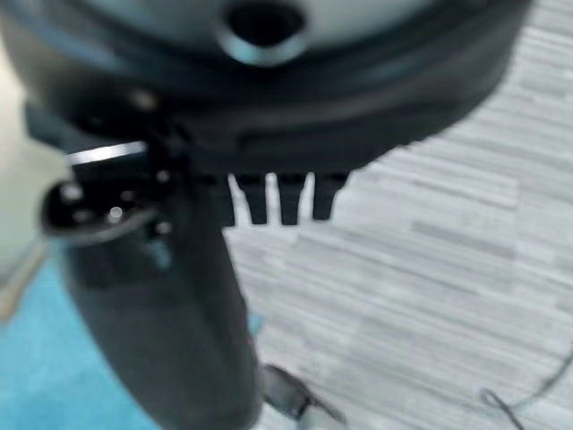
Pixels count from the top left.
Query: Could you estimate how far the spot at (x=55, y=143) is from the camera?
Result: 6.2 centimeters
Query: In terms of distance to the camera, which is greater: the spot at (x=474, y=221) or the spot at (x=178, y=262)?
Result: The spot at (x=474, y=221)
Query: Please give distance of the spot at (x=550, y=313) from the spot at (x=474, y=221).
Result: 25.2 centimeters
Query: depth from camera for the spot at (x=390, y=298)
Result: 62.5 centimeters
